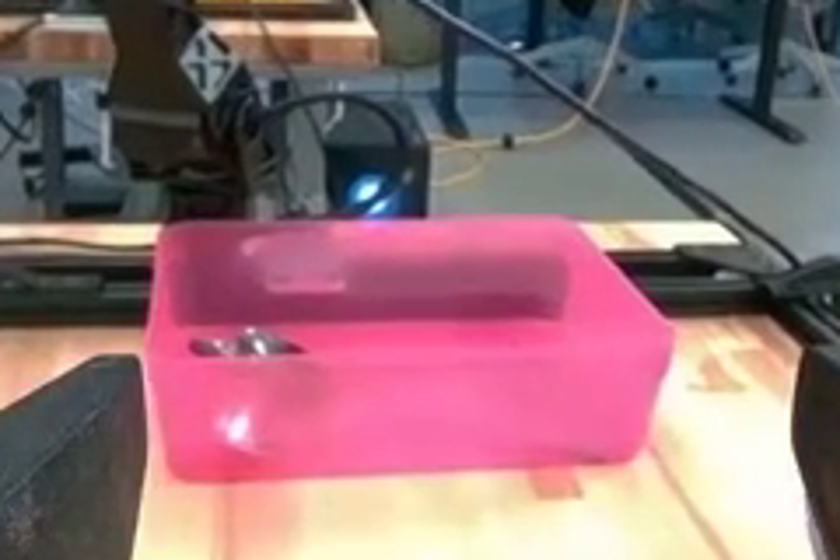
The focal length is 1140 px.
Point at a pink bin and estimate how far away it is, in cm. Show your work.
Position in the image: (509, 383)
Edges: (145, 352), (670, 345)
Size in the image = √((670 - 145)² + (352 - 345)²) = 525 px
True size ≈ 24.6 cm
Depth = focal length × true size / size in the image = 1140 × 24.6 / 525 = 53.4 cm
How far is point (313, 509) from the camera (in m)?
0.52
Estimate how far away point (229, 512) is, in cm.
51.4
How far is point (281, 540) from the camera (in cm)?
49.5
